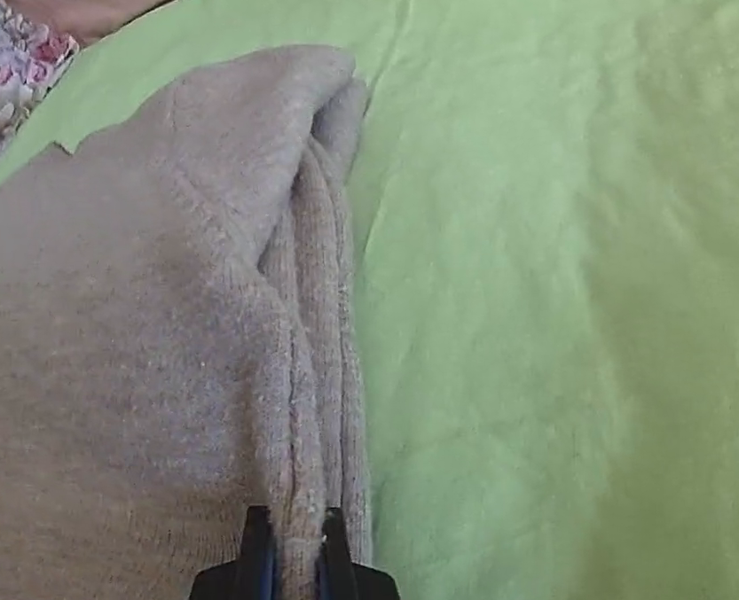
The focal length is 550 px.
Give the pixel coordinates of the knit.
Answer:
(82, 366)

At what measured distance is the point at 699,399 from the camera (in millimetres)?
140

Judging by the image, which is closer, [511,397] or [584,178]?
[511,397]

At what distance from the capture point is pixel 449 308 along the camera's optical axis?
0.19 meters

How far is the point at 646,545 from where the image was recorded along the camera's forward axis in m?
0.12

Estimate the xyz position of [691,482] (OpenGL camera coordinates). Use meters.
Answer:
(0.091, -0.045, -0.125)

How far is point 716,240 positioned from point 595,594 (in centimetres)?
13.4

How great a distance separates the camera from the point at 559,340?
173mm

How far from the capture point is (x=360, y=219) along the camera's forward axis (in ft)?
0.77

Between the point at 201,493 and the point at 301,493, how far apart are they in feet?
0.10

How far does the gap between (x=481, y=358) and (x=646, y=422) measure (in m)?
0.06

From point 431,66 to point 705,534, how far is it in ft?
0.89

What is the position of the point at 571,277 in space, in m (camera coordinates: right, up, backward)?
(0.073, 0.010, -0.187)

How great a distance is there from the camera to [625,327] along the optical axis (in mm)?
168

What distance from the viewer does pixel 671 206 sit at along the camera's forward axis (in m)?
0.19

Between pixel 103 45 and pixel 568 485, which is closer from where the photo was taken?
pixel 568 485

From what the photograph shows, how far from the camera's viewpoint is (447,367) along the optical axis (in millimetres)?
178

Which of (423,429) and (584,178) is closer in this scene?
(423,429)
